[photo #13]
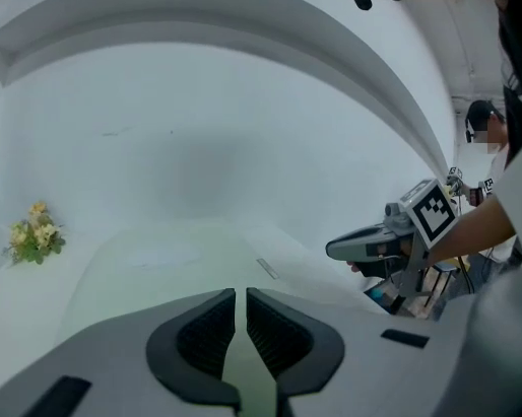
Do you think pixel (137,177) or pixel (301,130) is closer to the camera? Pixel (137,177).
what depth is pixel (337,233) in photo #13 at Depth: 27.7 inches.
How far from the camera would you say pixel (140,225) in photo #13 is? Depth: 14.1 inches.
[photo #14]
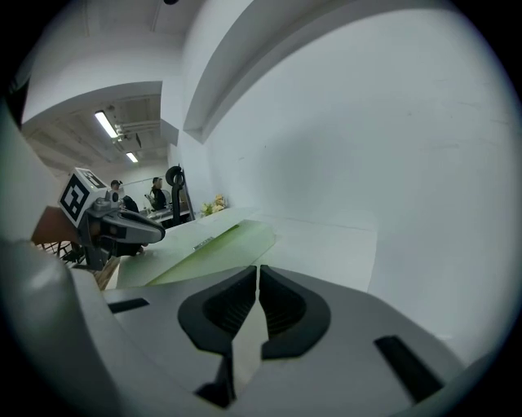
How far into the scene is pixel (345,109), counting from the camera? It's roughly 8.3 inches from the lens.
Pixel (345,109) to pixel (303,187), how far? It's about 9.6 inches.
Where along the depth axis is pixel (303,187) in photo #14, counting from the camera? It's roughly 14.5 inches from the lens.
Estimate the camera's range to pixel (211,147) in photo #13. It's about 15.5 inches away.
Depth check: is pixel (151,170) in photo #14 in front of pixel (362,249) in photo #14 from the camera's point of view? no
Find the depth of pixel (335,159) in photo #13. I'd estimate 22.9 inches.
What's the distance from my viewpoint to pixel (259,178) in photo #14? I'd estimate 20.2 inches.
